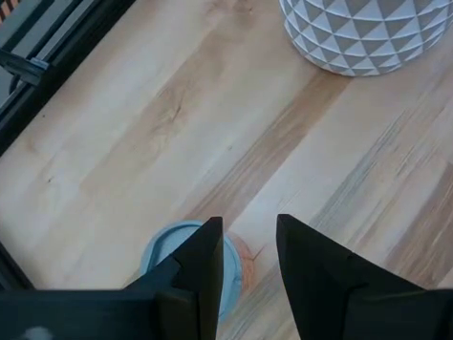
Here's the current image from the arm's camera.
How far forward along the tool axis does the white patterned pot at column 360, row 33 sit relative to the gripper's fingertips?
The white patterned pot at column 360, row 33: 11.8 cm.
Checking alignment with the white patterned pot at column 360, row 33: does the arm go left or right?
That's right.
